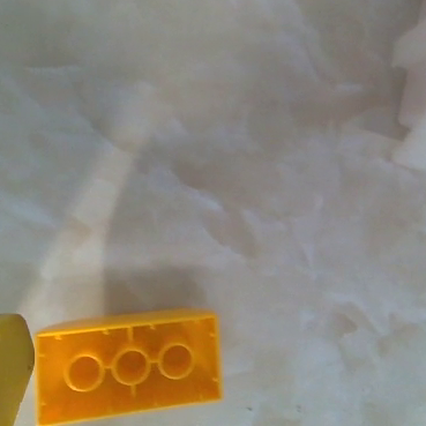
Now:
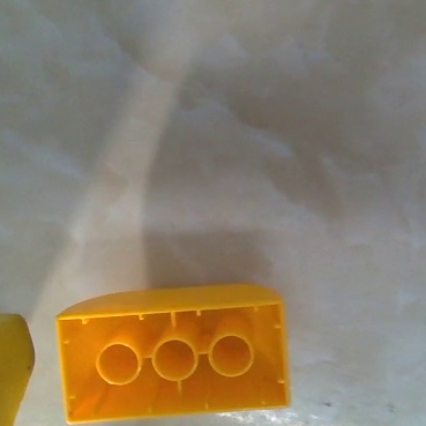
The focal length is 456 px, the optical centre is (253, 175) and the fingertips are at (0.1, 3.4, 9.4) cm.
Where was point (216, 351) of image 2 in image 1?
[164, 358]
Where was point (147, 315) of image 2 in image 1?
[109, 330]
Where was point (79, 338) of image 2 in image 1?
[52, 353]
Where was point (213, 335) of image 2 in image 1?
[162, 345]
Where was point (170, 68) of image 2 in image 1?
[129, 142]
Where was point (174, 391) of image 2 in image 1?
[129, 395]
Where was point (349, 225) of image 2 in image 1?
[263, 262]
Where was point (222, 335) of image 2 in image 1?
[169, 345]
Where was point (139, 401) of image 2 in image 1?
[100, 404]
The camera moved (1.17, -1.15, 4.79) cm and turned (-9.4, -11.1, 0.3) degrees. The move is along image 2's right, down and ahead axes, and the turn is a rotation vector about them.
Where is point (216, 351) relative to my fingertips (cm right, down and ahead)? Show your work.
In image 1: (164, 358)
Lens distortion: small
Without the rotation = (164, 358) rotated by (9.4, 11.1, -0.3) degrees = (256, 273)
Disparity in y = 273 - 351 = -78 px
Pixels from centre = 273 - 175 = 98 px
Depth = (focal length * move down - pixels from centre * move ahead) / disparity = (456 * (-1.15) - 98 * 4.79) / (-78) = (-524.4 - 469.42) / (-78) = -993.82 / (-78) = 12.7 cm
Right of the camera = (x - centre x) * depth / focal length = (216 - 253) * 12.7 / 456 = -1.0 cm
Down from the camera = (y - centre y) * depth / focal length = (351 - 175) * 12.7 / 456 = 4.9 cm
Offset = (right, down, depth) - fingertips = (-1.0, 4.9, 12.7) - (0.1, 3.4, 9.4) = (-1.1, 1.5, 3.3) cm
Would closing now pinch that exact spot? no
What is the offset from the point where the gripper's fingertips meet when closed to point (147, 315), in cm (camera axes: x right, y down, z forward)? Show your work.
In image 1: (109, 330)
Lens distortion: small
Without the rotation = (109, 330) rotated by (9.4, 11.1, -0.3) degrees = (206, 246)
Disparity in y = 246 - 315 = -69 px
Pixels from centre = 246 - 175 = 71 px
Depth = (focal length * move down - pixels from centre * move ahead) / disparity = (456 * (-1.15) - 71 * 4.79) / (-69) = (-524.4 - 340.09) / (-69) = -864.49 / (-69) = 12.5 cm
Right of the camera = (x - centre x) * depth / focal length = (147 - 253) * 12.5 / 456 = -2.9 cm
Down from the camera = (y - centre y) * depth / focal length = (315 - 175) * 12.5 / 456 = 3.8 cm
Offset = (right, down, depth) - fingertips = (-2.9, 3.8, 12.5) - (0.1, 3.4, 9.4) = (-3.0, 0.4, 3.1) cm
Would closing now pinch that exact spot? no
